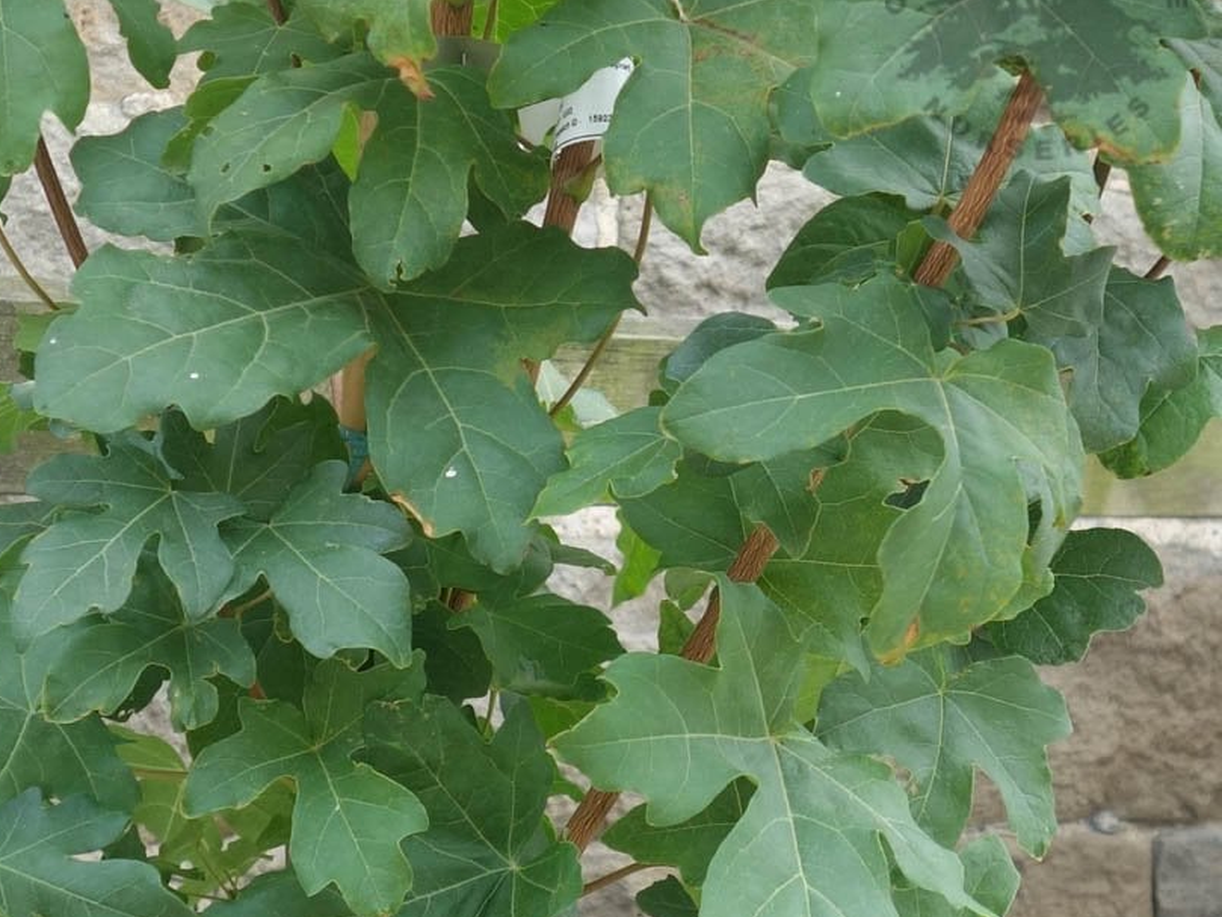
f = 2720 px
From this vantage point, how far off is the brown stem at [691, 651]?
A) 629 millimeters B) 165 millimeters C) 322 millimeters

A)

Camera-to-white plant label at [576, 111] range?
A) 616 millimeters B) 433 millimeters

A)

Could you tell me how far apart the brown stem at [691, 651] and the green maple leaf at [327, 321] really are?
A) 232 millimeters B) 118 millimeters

B)

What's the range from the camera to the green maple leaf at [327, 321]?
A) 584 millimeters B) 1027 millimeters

A)

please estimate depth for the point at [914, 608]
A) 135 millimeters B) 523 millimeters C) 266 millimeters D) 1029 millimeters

B)

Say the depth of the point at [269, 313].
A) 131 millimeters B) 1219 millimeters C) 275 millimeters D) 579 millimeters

D)

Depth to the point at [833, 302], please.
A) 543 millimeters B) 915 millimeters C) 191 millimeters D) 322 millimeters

A)

